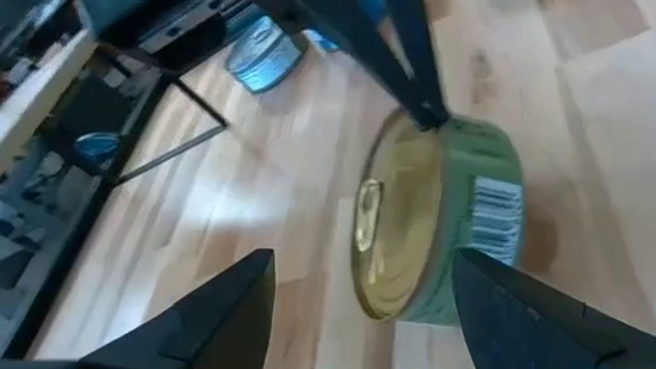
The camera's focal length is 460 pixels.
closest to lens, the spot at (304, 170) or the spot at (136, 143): the spot at (304, 170)
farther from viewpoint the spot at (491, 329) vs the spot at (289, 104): the spot at (289, 104)
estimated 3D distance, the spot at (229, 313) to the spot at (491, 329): 0.049 metres
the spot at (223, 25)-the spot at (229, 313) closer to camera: the spot at (229, 313)
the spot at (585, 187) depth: 0.187 metres
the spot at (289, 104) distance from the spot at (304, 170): 0.098 metres
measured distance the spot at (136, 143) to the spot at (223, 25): 0.462 metres
